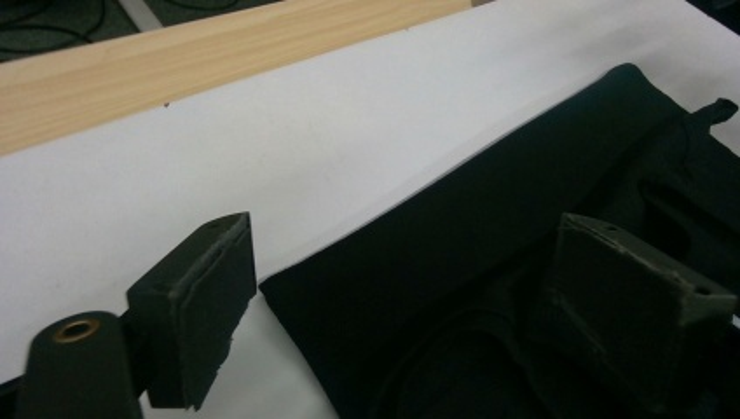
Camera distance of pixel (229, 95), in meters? 0.242 m
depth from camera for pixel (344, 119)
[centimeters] 25.2 cm
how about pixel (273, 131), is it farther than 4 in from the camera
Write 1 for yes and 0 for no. 1
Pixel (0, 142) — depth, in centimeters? 22.1 cm
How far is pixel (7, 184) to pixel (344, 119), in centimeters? 18.1 cm
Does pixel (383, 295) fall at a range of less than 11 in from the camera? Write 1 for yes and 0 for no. 1
